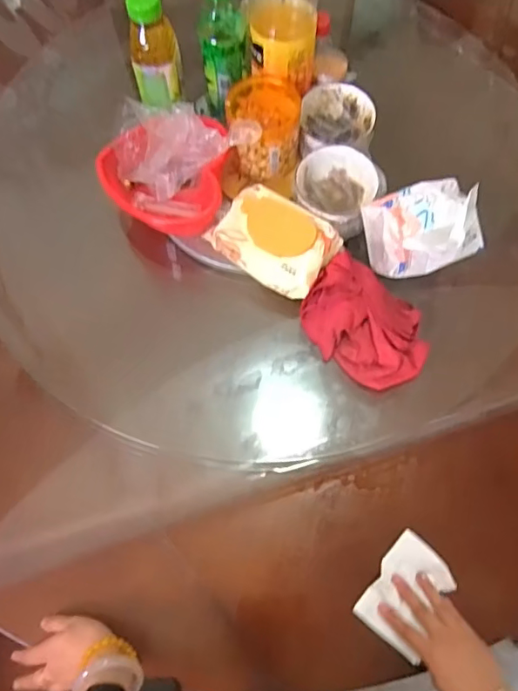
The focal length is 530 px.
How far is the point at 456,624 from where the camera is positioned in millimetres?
563

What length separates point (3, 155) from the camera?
818mm

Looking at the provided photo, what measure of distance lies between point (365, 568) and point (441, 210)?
436 mm

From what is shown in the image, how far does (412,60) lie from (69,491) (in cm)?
88.9

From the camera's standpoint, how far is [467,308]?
688 millimetres

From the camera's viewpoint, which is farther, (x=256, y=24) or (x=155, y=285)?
(x=155, y=285)

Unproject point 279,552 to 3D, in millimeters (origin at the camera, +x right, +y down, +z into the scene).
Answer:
(25, 251, 629)

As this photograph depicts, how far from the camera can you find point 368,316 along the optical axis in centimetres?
66.1

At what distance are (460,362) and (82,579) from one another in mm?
529

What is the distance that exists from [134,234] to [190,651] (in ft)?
1.97

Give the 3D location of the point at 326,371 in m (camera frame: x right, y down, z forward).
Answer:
(0.088, 0.035, 0.691)

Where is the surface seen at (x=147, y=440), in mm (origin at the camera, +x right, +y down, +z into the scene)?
(-136, 116, 641)

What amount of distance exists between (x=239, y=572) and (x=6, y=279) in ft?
1.69

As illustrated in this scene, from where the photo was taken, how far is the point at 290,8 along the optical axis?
0.68 meters

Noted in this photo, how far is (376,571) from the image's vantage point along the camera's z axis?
0.61 m

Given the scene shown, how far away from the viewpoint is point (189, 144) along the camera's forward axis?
0.73 m

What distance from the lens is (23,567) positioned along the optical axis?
0.59 metres

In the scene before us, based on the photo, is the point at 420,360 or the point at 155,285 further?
the point at 155,285

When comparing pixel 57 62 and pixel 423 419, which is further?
pixel 57 62

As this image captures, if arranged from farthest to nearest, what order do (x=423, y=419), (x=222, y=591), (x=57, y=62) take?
(x=57, y=62)
(x=423, y=419)
(x=222, y=591)

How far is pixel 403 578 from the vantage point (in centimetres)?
60.6

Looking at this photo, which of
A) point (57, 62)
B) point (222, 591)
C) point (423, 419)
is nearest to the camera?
point (222, 591)

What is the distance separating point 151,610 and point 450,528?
1.213ft
